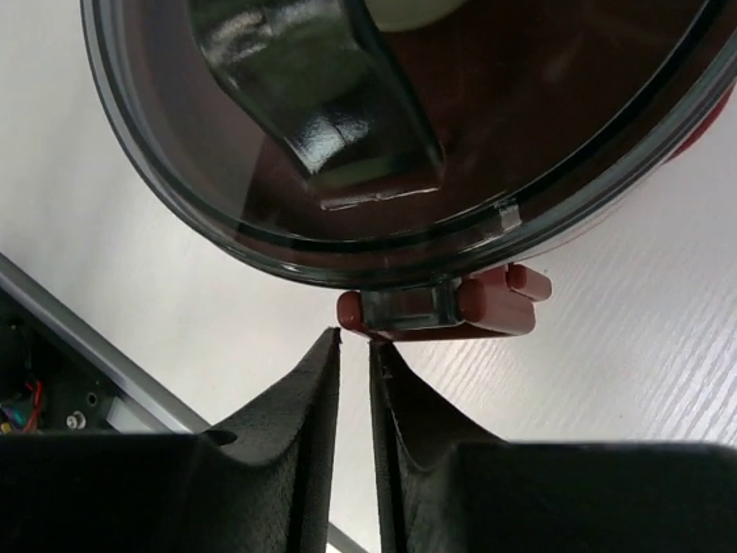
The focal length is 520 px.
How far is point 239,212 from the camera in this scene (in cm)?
11.1

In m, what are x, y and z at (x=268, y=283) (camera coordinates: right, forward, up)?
(-0.061, 0.313, -0.004)

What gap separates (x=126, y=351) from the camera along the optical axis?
1.197 ft

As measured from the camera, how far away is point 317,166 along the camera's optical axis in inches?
3.26

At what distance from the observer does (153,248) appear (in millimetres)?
349

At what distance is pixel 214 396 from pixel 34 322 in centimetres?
17.1

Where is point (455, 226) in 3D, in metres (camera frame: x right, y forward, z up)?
(0.016, 0.093, 0.009)

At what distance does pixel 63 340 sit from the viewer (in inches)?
15.06

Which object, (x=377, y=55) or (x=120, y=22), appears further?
(x=120, y=22)

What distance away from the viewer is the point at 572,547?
30mm

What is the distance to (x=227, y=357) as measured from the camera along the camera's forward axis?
33.0cm

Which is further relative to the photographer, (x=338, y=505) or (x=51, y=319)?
(x=51, y=319)

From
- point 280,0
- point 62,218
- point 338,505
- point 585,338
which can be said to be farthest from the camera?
point 62,218

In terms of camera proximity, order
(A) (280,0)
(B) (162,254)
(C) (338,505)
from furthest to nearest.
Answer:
(B) (162,254) → (C) (338,505) → (A) (280,0)

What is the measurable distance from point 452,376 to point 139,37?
0.703ft

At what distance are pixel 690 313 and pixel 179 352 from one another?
0.973ft

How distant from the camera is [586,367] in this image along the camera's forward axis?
24.6cm

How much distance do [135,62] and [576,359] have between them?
0.725ft

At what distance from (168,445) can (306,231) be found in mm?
74

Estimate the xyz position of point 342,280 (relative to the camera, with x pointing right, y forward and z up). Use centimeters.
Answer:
(-0.5, 10.2, -0.1)

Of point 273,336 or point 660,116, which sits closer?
point 660,116

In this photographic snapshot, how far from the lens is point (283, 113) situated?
7.4cm

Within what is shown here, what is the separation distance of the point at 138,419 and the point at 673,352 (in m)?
0.34
